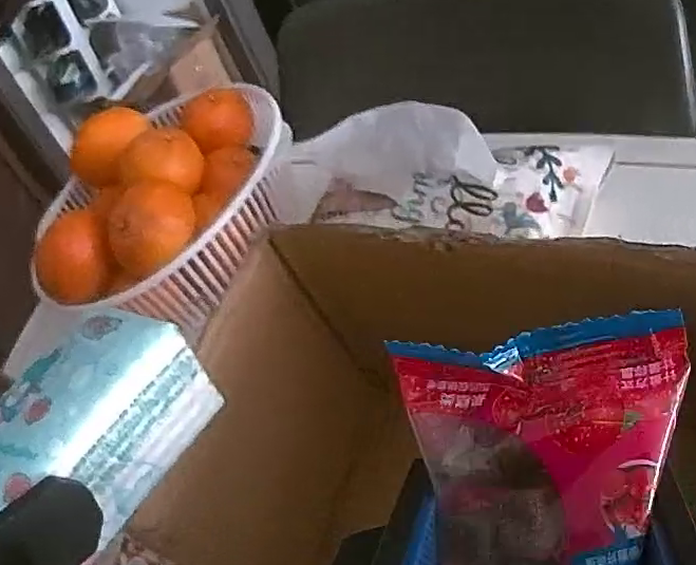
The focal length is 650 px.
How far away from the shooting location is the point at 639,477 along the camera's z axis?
0.091 metres

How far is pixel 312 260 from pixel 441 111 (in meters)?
0.130

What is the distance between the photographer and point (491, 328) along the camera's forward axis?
0.916 ft

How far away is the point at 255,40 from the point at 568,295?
5.395 ft

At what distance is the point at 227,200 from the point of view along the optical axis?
0.496 meters

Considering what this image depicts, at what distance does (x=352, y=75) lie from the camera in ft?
1.845

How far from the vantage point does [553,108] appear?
0.486 metres

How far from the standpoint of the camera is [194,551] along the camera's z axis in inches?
10.09

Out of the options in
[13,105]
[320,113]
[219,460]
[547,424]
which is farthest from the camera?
[13,105]

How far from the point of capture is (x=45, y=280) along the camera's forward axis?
47.0 centimetres

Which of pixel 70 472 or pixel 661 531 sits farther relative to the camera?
pixel 70 472

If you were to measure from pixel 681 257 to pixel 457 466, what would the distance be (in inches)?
5.41

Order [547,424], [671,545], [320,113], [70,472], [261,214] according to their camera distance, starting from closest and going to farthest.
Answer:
[671,545] < [547,424] < [70,472] < [261,214] < [320,113]

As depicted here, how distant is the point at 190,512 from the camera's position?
0.842 feet

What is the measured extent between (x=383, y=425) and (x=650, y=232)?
21.5 centimetres

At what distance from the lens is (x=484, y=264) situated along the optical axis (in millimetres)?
247

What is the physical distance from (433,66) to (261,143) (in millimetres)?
162

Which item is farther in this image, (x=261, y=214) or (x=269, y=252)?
(x=261, y=214)

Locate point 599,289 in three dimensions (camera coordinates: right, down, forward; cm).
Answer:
(9.3, 0.3, 22.8)

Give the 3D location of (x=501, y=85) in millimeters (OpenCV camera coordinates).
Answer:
(118, -160, 499)

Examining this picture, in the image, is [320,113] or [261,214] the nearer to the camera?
[261,214]

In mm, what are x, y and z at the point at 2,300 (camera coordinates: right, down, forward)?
(-1176, 46, 1964)

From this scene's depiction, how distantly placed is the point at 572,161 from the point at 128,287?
32.6cm
